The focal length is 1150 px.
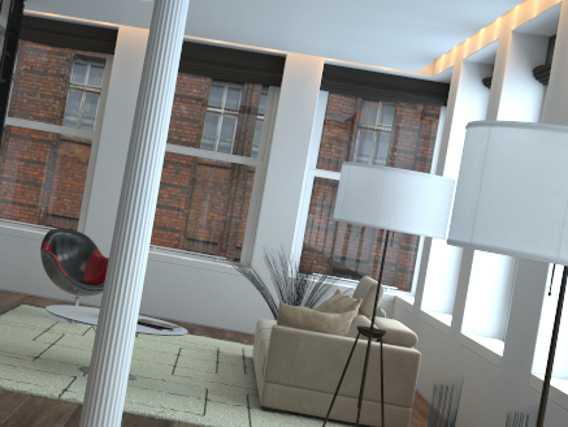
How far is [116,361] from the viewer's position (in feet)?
17.0

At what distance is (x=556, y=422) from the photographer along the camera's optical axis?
6.33m

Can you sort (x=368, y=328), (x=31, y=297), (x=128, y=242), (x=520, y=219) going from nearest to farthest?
(x=520, y=219), (x=128, y=242), (x=368, y=328), (x=31, y=297)

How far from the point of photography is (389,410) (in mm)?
7850

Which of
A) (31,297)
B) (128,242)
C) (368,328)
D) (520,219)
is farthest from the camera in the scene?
(31,297)

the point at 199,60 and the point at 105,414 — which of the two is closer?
the point at 105,414

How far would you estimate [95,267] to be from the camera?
10.9 meters

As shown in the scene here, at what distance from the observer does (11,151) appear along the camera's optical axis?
41.0 ft

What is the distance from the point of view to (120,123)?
12220mm

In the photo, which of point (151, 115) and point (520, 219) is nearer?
point (520, 219)

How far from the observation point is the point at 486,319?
9.03 meters

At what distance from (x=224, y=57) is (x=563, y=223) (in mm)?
9592

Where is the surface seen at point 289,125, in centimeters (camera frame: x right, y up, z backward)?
(5, 93, -1231)

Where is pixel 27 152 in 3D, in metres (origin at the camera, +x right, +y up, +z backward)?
(-2.82, 0.67, -12.51)

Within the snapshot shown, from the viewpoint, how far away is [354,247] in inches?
500

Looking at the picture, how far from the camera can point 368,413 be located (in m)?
7.84

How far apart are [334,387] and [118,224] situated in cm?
304

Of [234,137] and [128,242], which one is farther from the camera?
[234,137]

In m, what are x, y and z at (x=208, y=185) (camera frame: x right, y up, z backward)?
(-0.83, 0.31, -12.61)

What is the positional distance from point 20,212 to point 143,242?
7.64 meters

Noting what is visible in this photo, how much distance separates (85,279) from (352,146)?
352 centimetres

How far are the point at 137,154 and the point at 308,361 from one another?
3022 millimetres

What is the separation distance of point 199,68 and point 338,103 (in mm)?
1567
